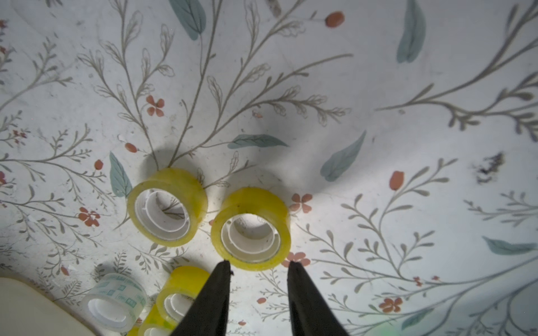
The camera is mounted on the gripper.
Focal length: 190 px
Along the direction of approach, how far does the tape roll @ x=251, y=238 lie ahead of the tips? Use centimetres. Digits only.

3.5

